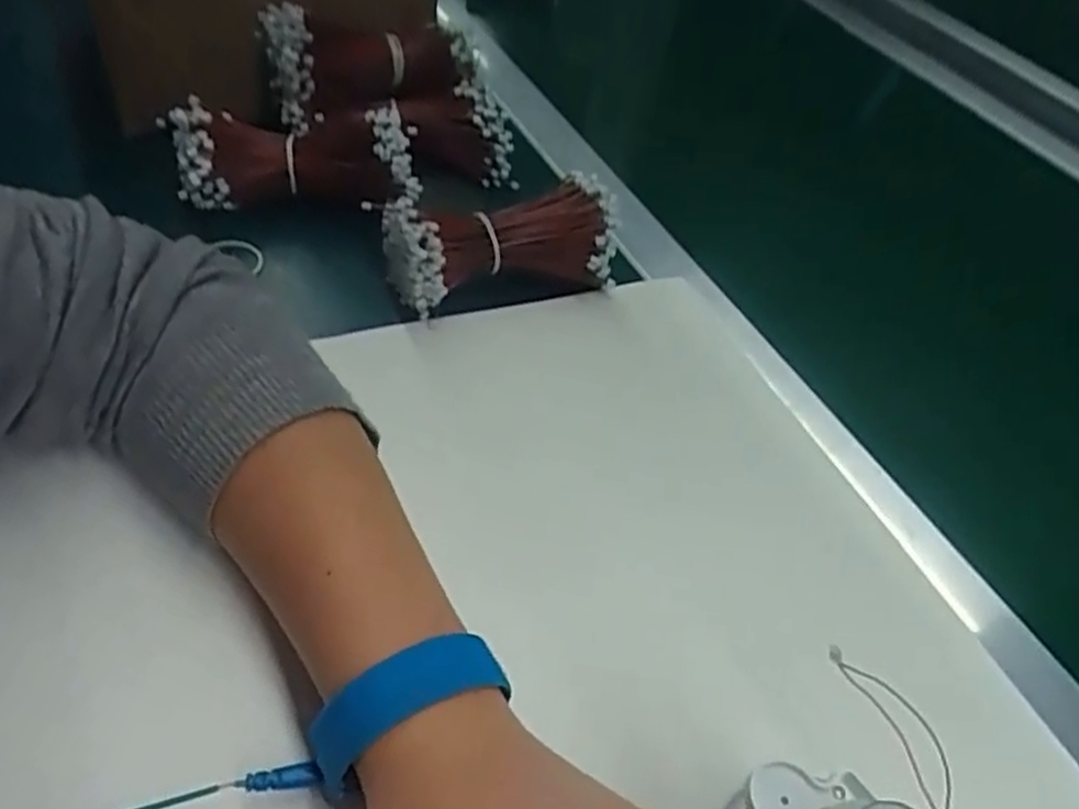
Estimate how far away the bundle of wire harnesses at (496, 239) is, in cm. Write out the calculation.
Endpoints: (384, 257), (613, 230)
True size ≈ 12.5 cm
Size in pixels = √((613 - 384)² + (257 - 230)²) = 231 px
Focal length ≈ 770 px
Depth = focal length × true size / size in pixels = 770 × 12.5 / 231 = 41.7 cm
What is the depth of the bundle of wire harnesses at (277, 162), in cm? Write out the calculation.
Endpoints: (178, 173), (390, 168)
True size ≈ 11.9 cm
Size in pixels = √((390 - 178)² + (173 - 168)²) = 212 px
Depth = focal length × true size / size in pixels = 770 × 11.9 / 212 = 43.2 cm
